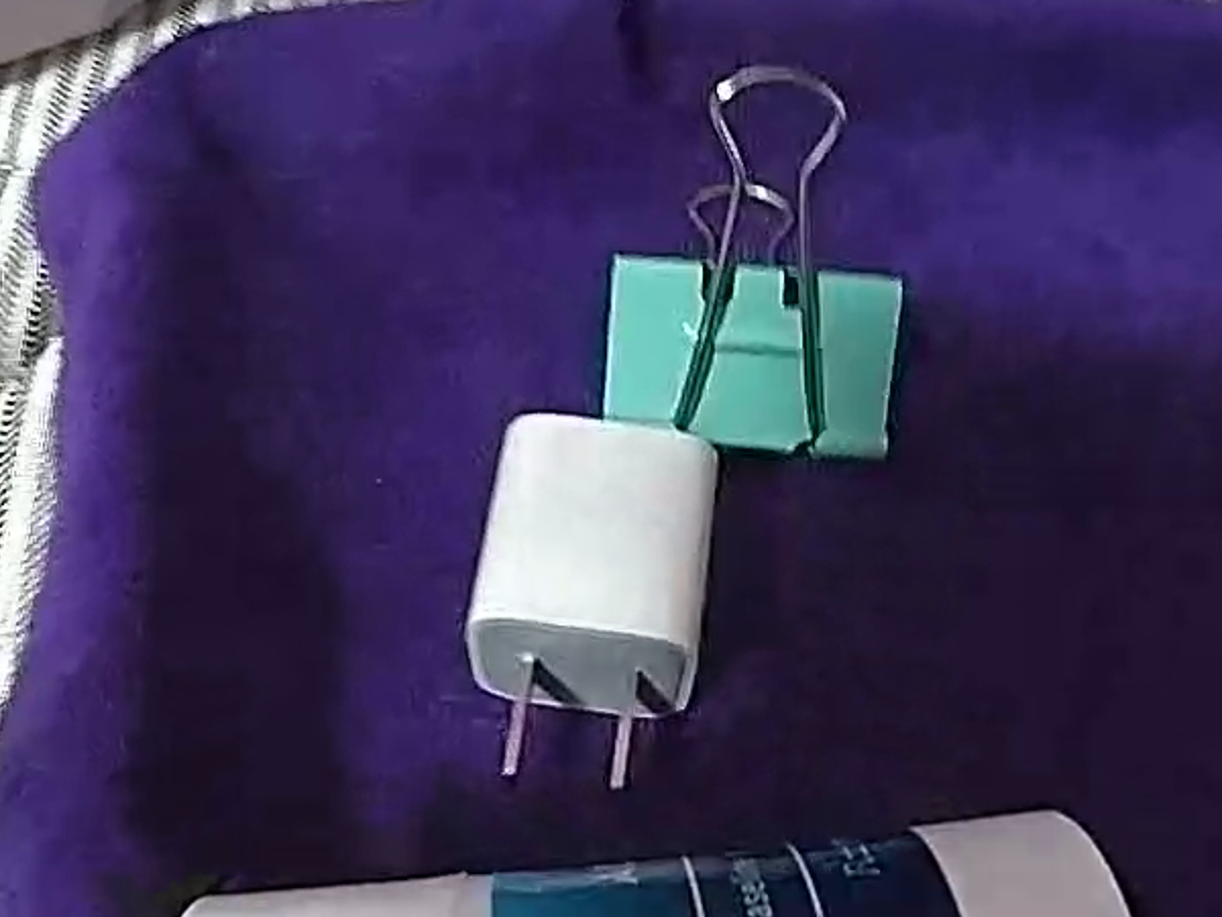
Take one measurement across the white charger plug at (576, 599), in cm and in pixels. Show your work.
Real size ~ 2.6 cm
Endpoints: (472, 587), (699, 613)
Size in the image = sqrt((699 - 472)**2 + (613 - 587)**2) = 228 px
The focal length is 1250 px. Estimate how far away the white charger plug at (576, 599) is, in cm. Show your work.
Distance = focal length * real size / size in the image = 1250 * 2.6 / 228 = 14.3 cm
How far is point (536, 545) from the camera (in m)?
0.14
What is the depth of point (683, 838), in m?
0.16
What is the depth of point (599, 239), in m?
0.19
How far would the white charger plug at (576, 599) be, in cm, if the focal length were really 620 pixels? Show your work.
Distance = focal length * real size / size in the image = 620 * 2.6 / 228 = 7.1 cm
